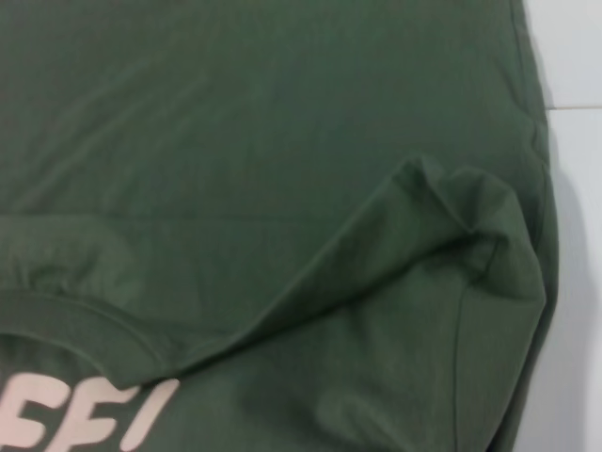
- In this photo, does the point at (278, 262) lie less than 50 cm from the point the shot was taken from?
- yes
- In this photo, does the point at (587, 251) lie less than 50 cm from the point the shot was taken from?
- yes
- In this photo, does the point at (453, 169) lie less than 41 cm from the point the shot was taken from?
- yes
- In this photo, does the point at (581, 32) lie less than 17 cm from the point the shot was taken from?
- no
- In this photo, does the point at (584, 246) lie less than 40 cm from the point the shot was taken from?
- yes
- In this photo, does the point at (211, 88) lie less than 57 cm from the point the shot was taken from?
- yes
